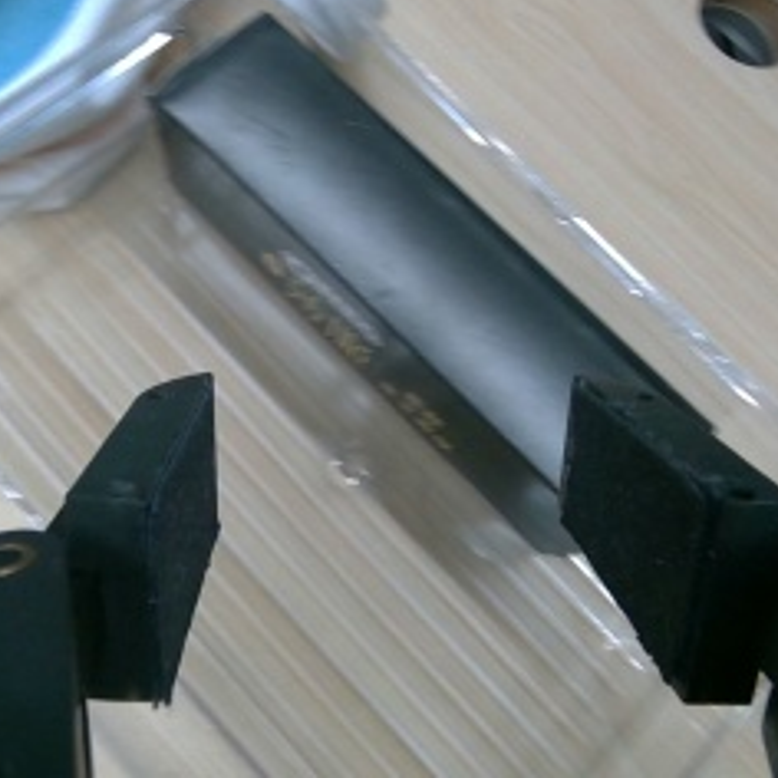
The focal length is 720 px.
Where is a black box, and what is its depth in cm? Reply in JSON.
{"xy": [393, 265], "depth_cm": 20.1}
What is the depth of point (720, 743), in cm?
23.9
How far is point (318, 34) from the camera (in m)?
0.244
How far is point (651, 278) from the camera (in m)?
0.283
